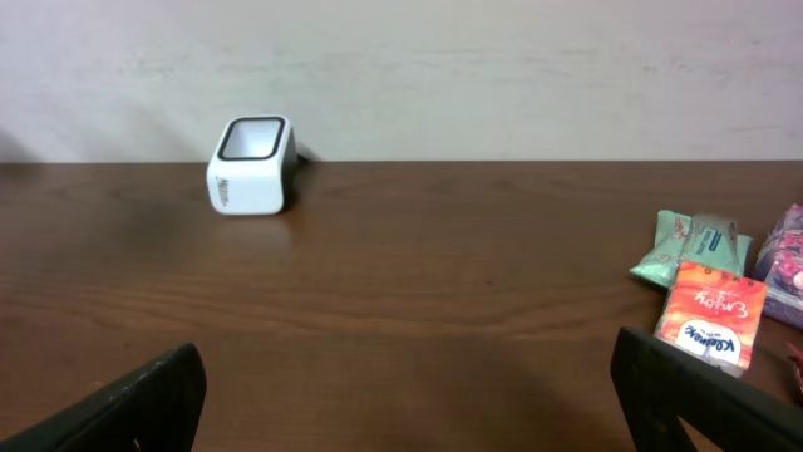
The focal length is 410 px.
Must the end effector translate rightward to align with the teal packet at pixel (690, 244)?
yes
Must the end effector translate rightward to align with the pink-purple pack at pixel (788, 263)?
yes
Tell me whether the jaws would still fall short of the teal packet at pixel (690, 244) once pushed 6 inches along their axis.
yes
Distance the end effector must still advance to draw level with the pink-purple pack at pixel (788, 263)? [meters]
0.195
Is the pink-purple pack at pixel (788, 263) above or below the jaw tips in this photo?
above
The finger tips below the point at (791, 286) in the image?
yes
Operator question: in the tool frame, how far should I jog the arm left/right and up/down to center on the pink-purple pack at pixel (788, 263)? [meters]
right by 0.293, down by 0.081
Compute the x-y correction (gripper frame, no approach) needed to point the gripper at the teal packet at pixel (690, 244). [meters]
right by 0.248, down by 0.087
